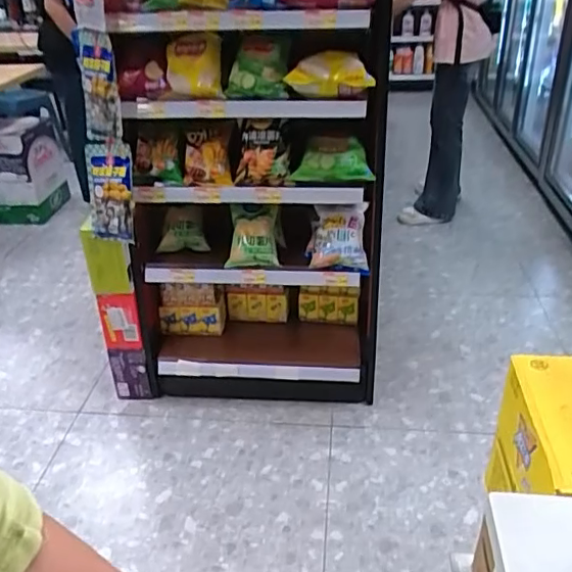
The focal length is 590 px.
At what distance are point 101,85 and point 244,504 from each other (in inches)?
45.11

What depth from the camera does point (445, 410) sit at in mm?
1898

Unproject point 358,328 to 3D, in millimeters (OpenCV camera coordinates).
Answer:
(243, 143, 1985)

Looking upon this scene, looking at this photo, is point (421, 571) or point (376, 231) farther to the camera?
point (376, 231)

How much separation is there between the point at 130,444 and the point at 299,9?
134.5 centimetres

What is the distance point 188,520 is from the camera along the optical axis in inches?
58.64

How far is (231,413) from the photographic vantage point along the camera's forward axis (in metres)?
1.868

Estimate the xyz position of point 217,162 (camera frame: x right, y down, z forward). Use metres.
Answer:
(-0.189, -0.337, 1.611)

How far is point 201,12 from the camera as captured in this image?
1629 millimetres

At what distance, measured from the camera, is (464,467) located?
1.664 m

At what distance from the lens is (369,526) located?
4.875 ft

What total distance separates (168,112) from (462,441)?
1.274 metres

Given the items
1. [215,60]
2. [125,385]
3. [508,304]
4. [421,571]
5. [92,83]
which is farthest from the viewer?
[508,304]

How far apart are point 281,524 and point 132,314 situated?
72.9cm

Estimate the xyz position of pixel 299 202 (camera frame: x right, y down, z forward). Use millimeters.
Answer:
(38, -232, 1641)

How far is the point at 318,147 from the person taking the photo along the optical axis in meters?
1.747

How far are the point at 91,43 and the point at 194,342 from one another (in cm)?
95.0

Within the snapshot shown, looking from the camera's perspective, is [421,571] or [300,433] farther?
[300,433]

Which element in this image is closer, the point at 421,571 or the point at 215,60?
the point at 421,571

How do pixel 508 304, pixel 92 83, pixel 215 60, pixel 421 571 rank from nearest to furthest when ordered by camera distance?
1. pixel 421 571
2. pixel 92 83
3. pixel 215 60
4. pixel 508 304

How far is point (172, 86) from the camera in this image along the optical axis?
5.161ft

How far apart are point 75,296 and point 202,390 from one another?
0.935 m

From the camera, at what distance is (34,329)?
2310 millimetres
